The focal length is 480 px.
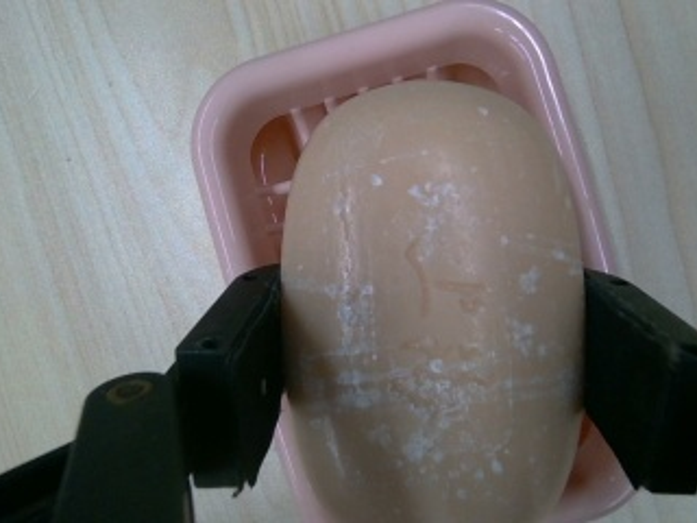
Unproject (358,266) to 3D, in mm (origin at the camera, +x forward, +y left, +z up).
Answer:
(72, -2, -1)

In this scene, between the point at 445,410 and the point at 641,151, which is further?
the point at 641,151

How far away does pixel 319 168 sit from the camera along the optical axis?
0.077 m

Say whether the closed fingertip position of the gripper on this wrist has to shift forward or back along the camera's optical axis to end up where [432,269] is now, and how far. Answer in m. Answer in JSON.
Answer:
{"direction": "back", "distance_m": 0.042}

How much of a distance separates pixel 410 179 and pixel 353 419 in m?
0.037

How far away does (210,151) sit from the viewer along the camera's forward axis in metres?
0.108

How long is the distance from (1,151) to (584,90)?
17.3 cm

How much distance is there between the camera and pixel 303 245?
77 mm

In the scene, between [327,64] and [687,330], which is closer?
[687,330]

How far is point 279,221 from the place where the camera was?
11.3 cm

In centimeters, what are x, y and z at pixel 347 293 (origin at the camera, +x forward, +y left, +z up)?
(7.2, 0.0, -0.5)

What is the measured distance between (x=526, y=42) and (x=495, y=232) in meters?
0.057

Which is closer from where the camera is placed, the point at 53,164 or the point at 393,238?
the point at 393,238

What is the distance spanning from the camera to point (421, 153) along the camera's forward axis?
0.072 m

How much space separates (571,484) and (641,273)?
0.066 m

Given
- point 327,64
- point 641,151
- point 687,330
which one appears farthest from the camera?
point 641,151

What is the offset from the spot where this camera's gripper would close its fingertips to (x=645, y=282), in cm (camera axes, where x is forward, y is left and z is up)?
(2.0, -7.0, 0.0)

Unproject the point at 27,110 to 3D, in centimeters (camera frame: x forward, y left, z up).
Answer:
(14.7, 9.6, 4.5)

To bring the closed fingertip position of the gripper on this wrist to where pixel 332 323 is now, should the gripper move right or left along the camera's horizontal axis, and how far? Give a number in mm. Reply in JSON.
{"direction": "left", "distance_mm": 19}

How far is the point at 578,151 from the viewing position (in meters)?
0.102

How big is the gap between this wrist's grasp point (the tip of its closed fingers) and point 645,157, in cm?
8.0

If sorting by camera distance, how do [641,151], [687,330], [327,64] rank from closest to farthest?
[687,330], [327,64], [641,151]

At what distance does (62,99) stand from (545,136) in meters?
0.139

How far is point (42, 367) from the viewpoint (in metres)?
0.150

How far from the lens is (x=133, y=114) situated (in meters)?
0.144

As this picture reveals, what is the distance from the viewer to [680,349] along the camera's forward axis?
0.061 meters

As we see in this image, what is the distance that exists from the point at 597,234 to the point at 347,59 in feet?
0.214
